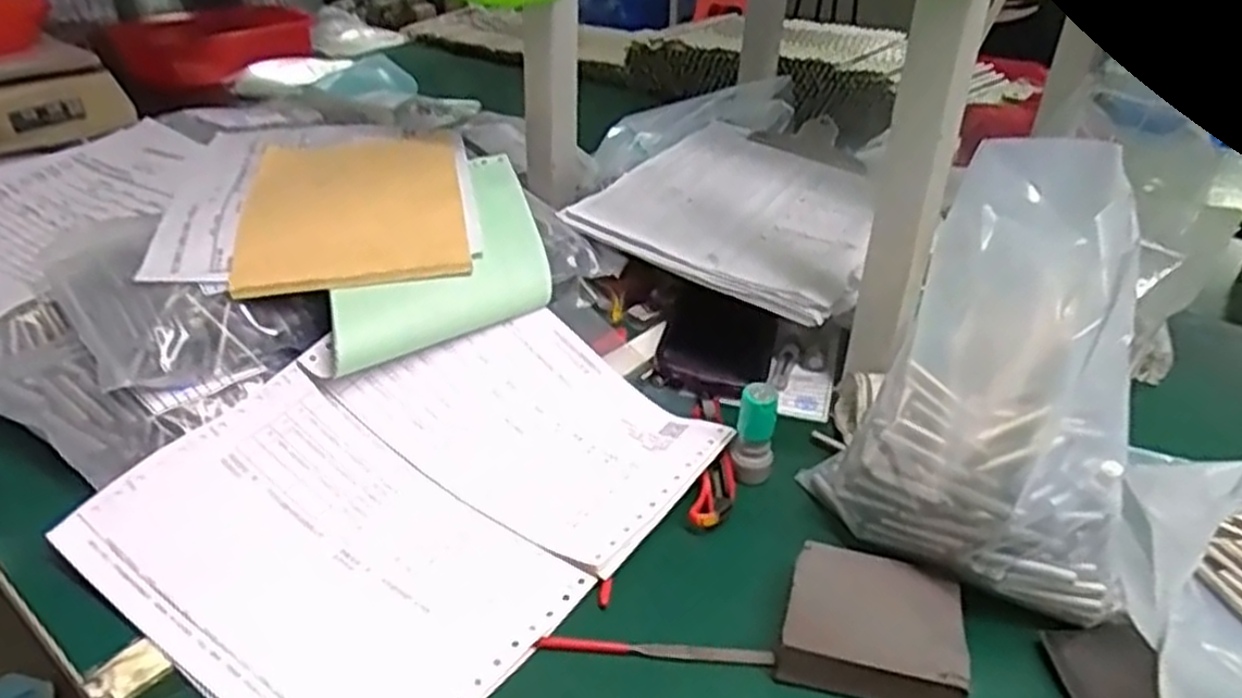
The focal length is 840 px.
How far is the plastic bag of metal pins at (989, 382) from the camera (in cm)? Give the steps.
Edge pixels: (1041, 139), (1041, 613)
True size ≈ 22.1 cm
Size in pixels = 613 − 139 = 474 px
Depth = focal length × true size / size in pixels = 840 × 22.1 / 474 = 39.2 cm
